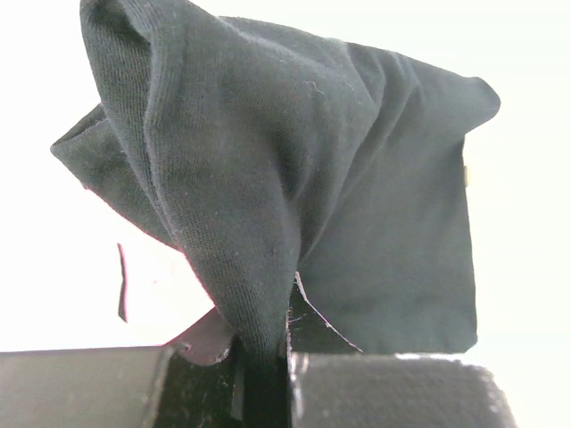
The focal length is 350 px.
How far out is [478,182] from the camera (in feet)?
0.842

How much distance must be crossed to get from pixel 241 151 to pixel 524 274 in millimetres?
255

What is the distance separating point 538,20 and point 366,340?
0.237 meters

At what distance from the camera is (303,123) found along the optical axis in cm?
10.8

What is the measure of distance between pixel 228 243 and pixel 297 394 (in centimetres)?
5.5

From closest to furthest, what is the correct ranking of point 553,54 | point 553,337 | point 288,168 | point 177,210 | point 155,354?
point 155,354
point 177,210
point 288,168
point 553,54
point 553,337

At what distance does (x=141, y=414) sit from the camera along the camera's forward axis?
0.098ft

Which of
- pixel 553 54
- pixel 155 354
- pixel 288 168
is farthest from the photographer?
pixel 553 54

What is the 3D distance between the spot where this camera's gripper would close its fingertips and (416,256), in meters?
0.134

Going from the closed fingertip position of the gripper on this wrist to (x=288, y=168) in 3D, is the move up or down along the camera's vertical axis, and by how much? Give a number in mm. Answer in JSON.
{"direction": "up", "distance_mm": 39}

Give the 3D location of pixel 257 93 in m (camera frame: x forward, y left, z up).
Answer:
(0.095, 0.009, 0.034)

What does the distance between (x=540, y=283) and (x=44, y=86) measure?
18.42 inches

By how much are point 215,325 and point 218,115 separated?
0.052m

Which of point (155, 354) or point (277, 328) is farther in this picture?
point (277, 328)

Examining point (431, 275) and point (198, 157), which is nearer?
point (198, 157)

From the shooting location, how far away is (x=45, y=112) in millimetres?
336

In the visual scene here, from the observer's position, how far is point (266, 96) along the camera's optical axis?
0.319 ft

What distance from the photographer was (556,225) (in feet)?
0.792

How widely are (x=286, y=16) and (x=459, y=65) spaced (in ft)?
0.481

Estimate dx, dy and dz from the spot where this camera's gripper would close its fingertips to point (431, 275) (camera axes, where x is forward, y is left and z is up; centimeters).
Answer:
(10.0, -10.9, -1.7)

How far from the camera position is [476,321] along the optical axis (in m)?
0.272

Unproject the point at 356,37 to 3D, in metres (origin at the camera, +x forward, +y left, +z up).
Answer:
(0.274, -0.052, 0.142)

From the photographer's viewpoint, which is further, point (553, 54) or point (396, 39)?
point (396, 39)

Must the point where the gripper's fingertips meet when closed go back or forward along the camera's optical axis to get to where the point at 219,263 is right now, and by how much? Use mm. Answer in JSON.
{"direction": "back", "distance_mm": 66}

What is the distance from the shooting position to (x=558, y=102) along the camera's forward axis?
0.752 feet

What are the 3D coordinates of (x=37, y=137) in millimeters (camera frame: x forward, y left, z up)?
(331, 245, 76)

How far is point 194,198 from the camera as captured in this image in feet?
0.267
